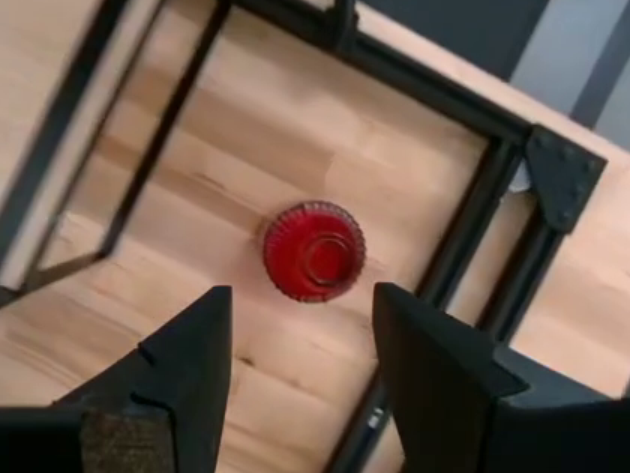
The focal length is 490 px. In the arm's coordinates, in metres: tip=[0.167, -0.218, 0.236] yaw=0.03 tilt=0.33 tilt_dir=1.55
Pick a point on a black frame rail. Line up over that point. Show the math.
Black frame rail: pixel (567, 167)
Going straight down, the gripper lands at: (273, 248)
Error right in the picture ≈ 0.214 m
Error up in the picture ≈ 0.052 m
Picture right, in the arm's axes = (cos(yaw), sin(yaw)) = (cos(0.03), sin(0.03)) = (1.000, 0.030)
Picture up, in the arm's axes = (-sin(yaw), cos(yaw)) = (-0.030, 1.000)
Move = error right * picture right + error up * picture up = 0.214 * (1.000, 0.030) + 0.052 * (-0.030, 1.000) = (0.212, 0.058) m
Target = tip + move = (0.167, -0.218) + (0.212, 0.058) = (0.379, -0.160) m
Length of the move = sqrt(0.212^2 + 0.058^2) = 0.220 m
Lined up before the move (within 0.02 m)? 0.220 >= 0.02, so no
